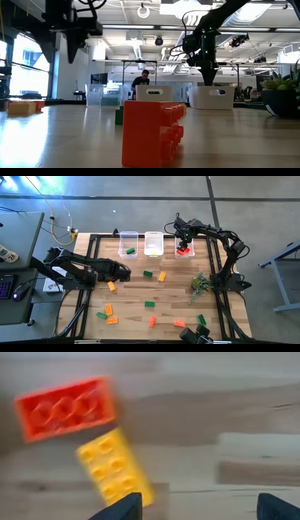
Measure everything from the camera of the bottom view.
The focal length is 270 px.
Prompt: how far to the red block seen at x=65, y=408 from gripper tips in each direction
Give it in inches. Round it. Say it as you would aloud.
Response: four inches left, then one inch up, then four inches forward

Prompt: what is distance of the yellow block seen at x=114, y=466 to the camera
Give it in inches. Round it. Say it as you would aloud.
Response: eight inches

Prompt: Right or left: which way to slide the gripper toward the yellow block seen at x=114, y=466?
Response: left

